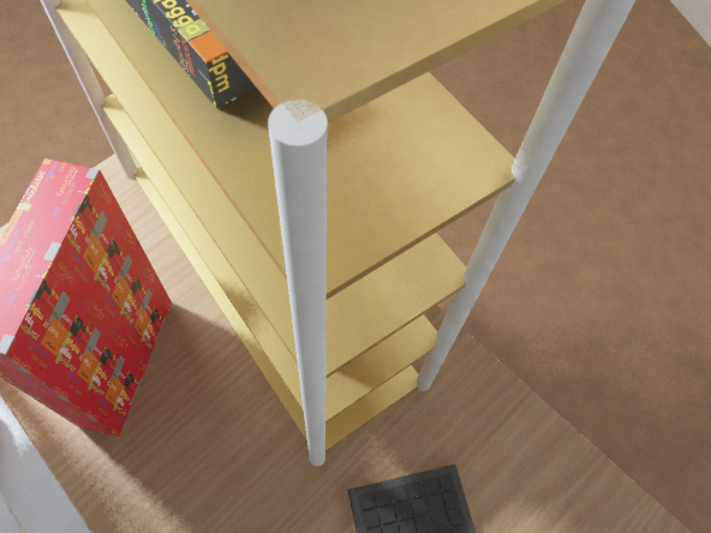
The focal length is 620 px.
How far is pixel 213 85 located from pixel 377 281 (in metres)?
0.21

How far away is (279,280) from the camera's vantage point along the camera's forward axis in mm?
503

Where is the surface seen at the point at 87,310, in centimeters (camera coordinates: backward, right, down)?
(-58.7, -25.6, 4.2)

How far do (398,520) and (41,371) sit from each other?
40.8cm

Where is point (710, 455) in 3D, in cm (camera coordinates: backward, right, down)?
(-163.5, 93.6, 49.9)

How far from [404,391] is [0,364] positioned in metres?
0.45

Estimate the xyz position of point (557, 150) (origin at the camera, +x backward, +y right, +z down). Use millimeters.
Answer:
(-2081, 682, -390)

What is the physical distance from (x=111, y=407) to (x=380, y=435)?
1.030ft

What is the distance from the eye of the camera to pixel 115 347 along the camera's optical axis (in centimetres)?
67.1

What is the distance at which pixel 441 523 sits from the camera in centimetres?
69.2

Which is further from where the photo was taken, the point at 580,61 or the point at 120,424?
the point at 120,424

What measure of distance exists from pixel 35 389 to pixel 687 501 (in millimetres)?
1597

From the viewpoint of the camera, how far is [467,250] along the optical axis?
1889mm

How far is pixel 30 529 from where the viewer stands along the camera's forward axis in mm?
678

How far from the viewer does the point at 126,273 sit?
658mm

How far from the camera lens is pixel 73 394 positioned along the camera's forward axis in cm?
59.7

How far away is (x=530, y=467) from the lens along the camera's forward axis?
741mm

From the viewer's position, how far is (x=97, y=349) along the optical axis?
628 millimetres

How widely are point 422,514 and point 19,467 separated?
18.27 inches
